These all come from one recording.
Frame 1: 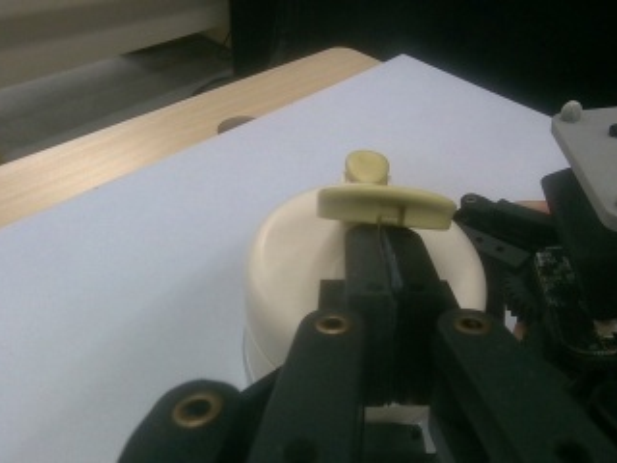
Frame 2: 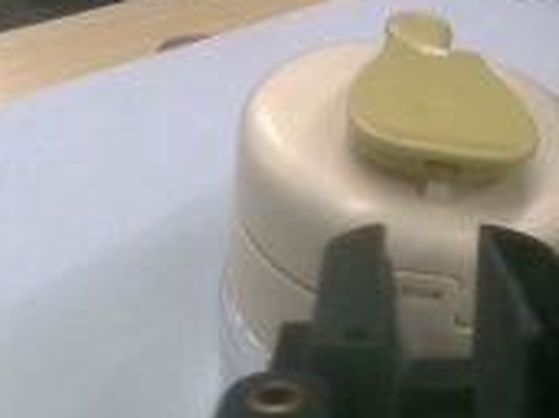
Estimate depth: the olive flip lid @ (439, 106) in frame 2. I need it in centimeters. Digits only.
13.0
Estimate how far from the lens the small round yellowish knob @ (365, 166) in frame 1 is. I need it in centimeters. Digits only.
17.1
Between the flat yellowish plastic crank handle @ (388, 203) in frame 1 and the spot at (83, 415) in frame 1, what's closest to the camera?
flat yellowish plastic crank handle @ (388, 203) in frame 1
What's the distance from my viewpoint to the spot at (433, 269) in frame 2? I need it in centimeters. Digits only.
11.3
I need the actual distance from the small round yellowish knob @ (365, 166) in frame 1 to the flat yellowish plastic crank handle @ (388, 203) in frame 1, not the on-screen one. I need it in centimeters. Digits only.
7.4
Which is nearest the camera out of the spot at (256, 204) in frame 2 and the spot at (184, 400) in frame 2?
spot at (256, 204) in frame 2
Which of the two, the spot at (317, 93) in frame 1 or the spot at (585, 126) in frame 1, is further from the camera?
spot at (317, 93) in frame 1
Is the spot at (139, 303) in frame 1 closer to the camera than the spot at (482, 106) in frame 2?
No
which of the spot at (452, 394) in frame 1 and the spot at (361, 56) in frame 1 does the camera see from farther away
spot at (361, 56) in frame 1
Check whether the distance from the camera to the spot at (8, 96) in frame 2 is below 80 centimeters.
Yes
